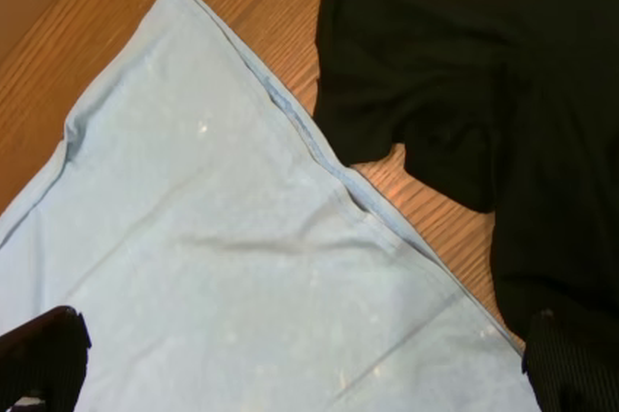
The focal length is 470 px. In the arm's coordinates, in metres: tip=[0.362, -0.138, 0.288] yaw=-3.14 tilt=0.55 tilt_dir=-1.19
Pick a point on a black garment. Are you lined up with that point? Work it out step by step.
Black garment: at (548, 29)
Where the gripper would land: (387, 231)
Gap right in the image ~ 0.120 m
Gap up in the image ~ 0.154 m
Image right, in the arm's axes = (cos(yaw), sin(yaw)) = (cos(-3.14), sin(-3.14)) = (-1.000, -0.002)
Image up, in the arm's axes = (-sin(yaw), cos(yaw)) = (0.002, -1.000)
Move = gap right * image right + gap up * image up = 0.120 * (-1.000, -0.002) + 0.154 * (0.002, -1.000) = (-0.120, -0.154) m
Goal = tip + move = (0.362, -0.138) + (-0.120, -0.154) = (0.242, -0.292) m
Distance to move = sqrt((-0.120)**2 + (-0.154)**2) = 0.195 m
Lined up (within 0.02 m)? 0.195 >= 0.02, so no
